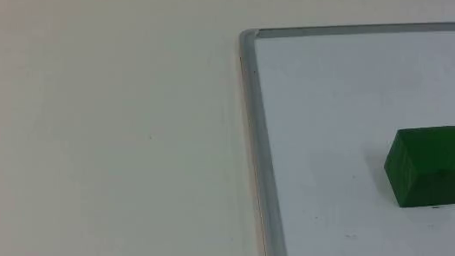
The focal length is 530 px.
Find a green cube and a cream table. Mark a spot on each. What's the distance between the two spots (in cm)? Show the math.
Green cube: at (422, 167), depth ≈ 42.1 cm
Cream table: at (74, 134), depth ≈ 53.0 cm
Gap in the image plane ≈ 29.7 cm
Depth gap = 53.0 - 42.1 = 10.9 cm
Total distance = sqrt(gap in the image plane^2 + depth gap^2) = sqrt(29.7^2 + 10.9^2) = 31.6 cm
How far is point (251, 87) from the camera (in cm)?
56.8
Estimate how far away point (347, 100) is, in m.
0.552
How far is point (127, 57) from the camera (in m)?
0.607
